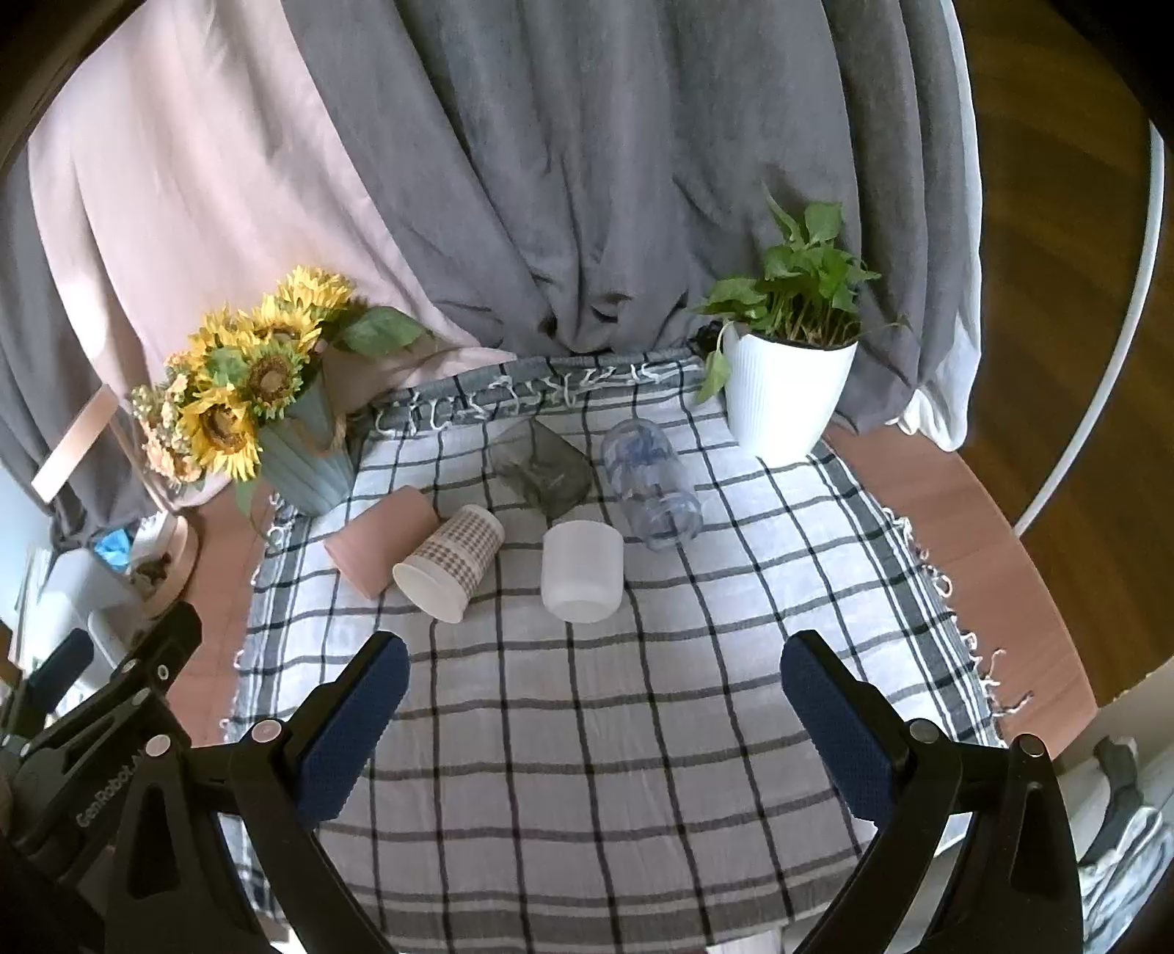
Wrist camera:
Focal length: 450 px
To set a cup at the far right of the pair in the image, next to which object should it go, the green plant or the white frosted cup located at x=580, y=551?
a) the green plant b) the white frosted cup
a) the green plant

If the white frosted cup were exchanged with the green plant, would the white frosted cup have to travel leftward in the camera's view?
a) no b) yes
a) no

